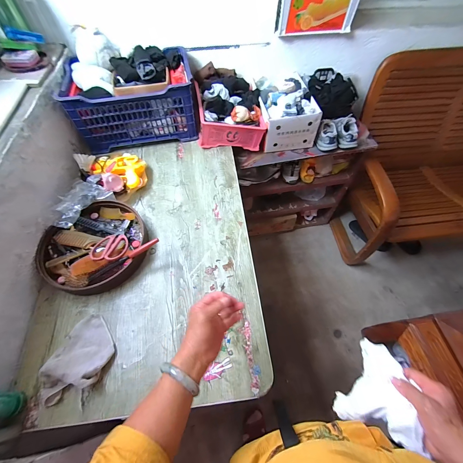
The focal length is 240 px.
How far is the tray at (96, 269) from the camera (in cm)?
70.8
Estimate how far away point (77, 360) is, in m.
0.53
